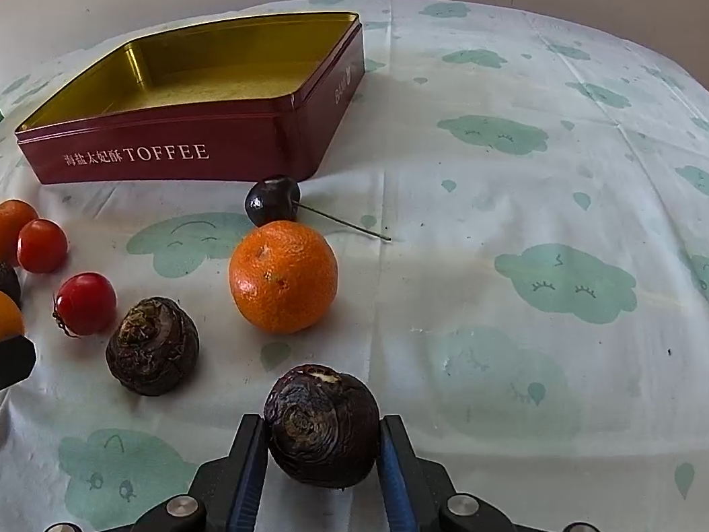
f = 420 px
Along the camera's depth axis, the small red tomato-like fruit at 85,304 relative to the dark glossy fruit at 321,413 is farther.
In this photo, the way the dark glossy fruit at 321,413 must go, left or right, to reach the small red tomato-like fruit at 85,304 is left.
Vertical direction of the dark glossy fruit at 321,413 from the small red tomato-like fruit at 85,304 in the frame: down
